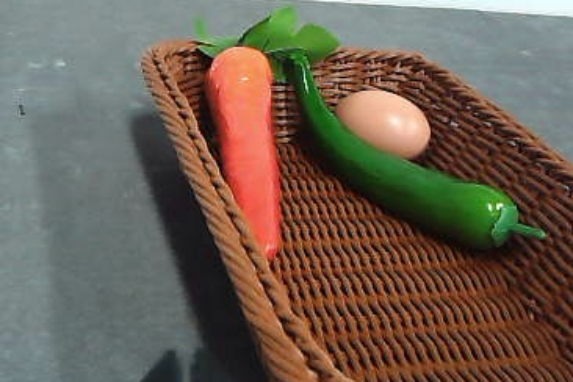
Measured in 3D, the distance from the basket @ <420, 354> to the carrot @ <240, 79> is 6.9 inches.
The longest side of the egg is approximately 2.2 inches.
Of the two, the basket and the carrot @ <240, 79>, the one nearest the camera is the basket.
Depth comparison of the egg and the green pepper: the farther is the egg.
